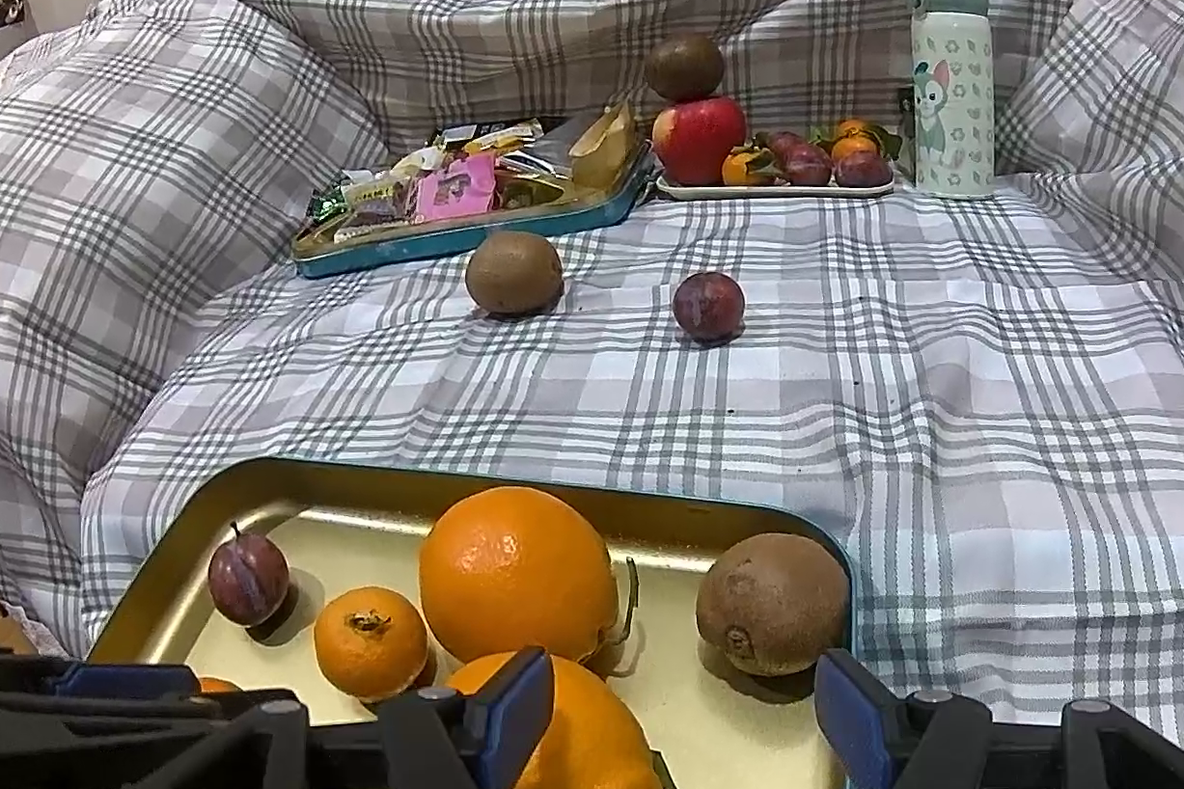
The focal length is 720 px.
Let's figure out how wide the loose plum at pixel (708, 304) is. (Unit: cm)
4 centimetres

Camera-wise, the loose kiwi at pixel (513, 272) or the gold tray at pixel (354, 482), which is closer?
the gold tray

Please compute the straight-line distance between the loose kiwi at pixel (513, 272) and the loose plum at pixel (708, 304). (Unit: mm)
128 millimetres

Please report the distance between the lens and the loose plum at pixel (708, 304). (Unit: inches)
14 inches

